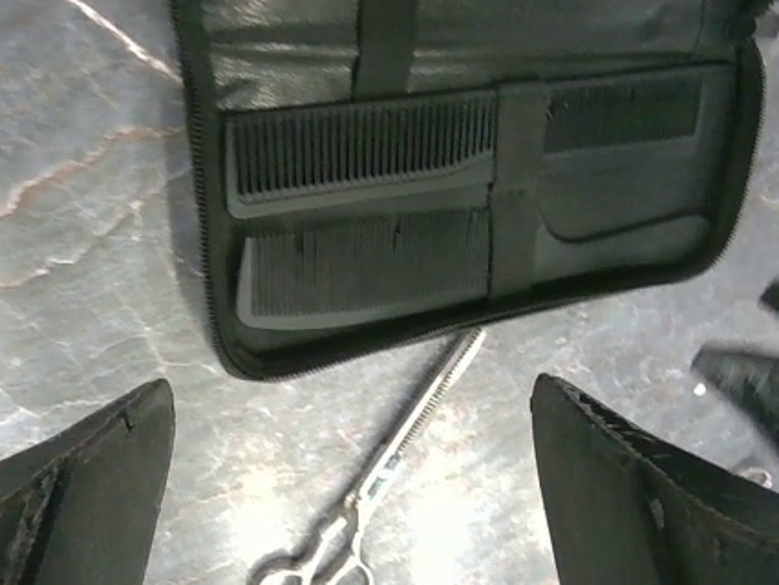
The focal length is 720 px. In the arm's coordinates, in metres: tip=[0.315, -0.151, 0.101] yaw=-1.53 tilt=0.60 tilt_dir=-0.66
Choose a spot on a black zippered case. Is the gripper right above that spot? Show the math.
Black zippered case: pixel (472, 81)
Going straight down, the gripper lands at: (249, 270)
Offset right in the image ≈ 0.078 m
Offset up in the image ≈ 0.049 m
Image right, in the arm's axes = (cos(yaw), sin(yaw)) = (cos(-1.53), sin(-1.53)) = (0.041, -0.999)
Image up, in the arm's axes = (-sin(yaw), cos(yaw)) = (0.999, 0.041)
Move = offset right · image right + offset up · image up = 0.078 · (0.041, -0.999) + 0.049 · (0.999, 0.041) = (0.052, -0.076) m
Target = tip + move = (0.315, -0.151) + (0.052, -0.076) = (0.367, -0.227) m
Length of the move = √(0.052² + (-0.076)²) = 0.092 m
Lined up (within 0.02 m)? 0.092 ≥ 0.02, so no
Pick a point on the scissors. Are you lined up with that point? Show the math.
Scissors: pixel (331, 571)
Going straight down, the gripper lands at: (249, 270)
Offset right in the image ≈ 0.033 m
Offset up in the image ≈ -0.154 m
Image right, in the arm's axes = (cos(yaw), sin(yaw)) = (cos(-1.53), sin(-1.53)) = (0.041, -0.999)
Image up, in the arm's axes = (-sin(yaw), cos(yaw)) = (0.999, 0.041)
Move = offset right · image right + offset up · image up = 0.033 · (0.041, -0.999) + (-0.154) · (0.999, 0.041) = (-0.152, -0.039) m
Target = tip + move = (0.315, -0.151) + (-0.152, -0.039) = (0.163, -0.190) m
Length of the move = √((-0.152)² + (-0.039)²) = 0.157 m
Lined up (within 0.02 m)? 0.157 ≥ 0.02, so no
